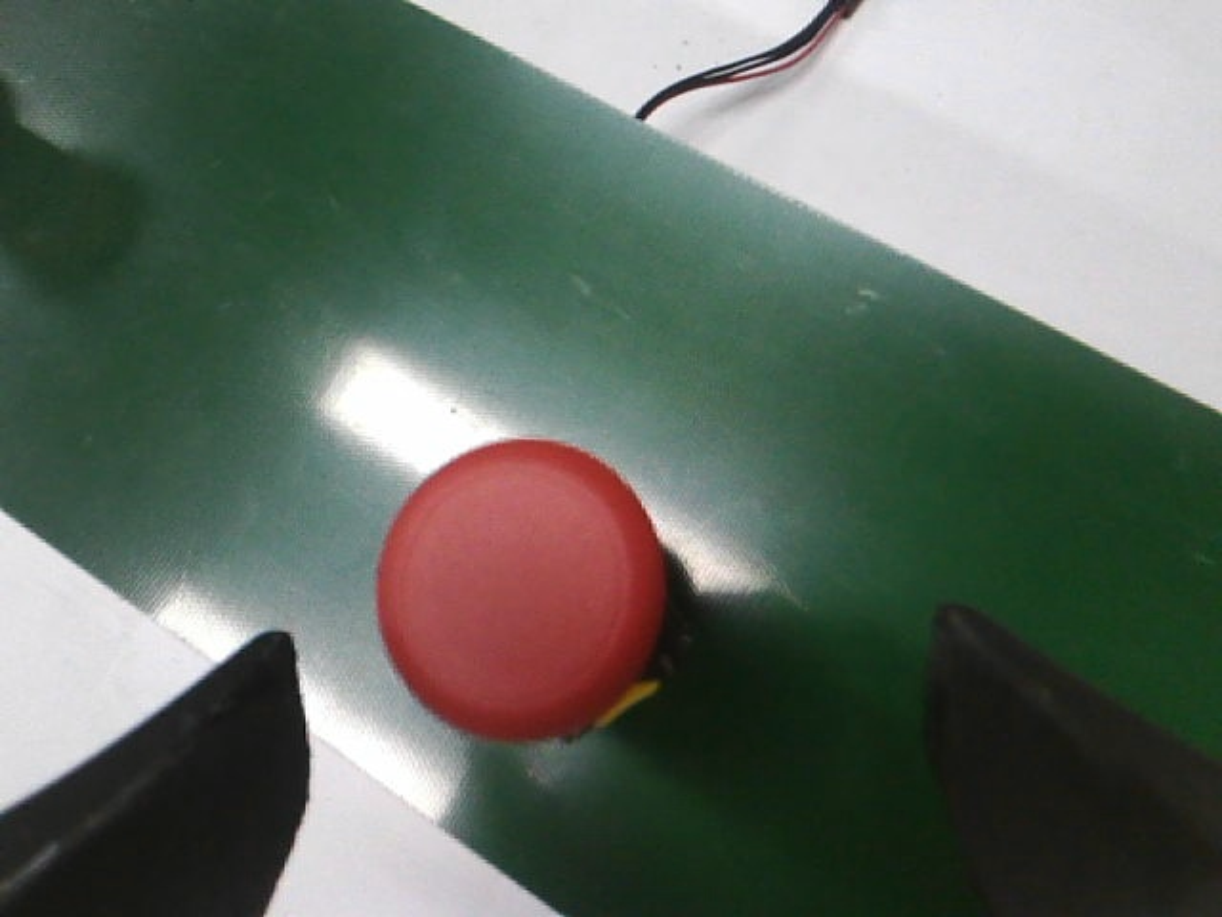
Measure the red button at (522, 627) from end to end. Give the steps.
Real size ~ 3.6 cm
Opposite edges: (522, 440), (522, 738)
Size in the image = 738 - 440 = 298 px
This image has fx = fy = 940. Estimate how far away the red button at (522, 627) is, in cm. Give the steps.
Depth = focal length * real size / size in the image = 940 * 3.6 / 298 = 11.4 cm
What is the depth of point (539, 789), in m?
0.19
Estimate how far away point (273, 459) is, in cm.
20.6
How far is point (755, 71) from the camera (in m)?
0.29
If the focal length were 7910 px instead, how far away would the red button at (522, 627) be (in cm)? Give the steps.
Depth = focal length * real size / size in the image = 7910 * 3.6 / 298 = 95.6 cm
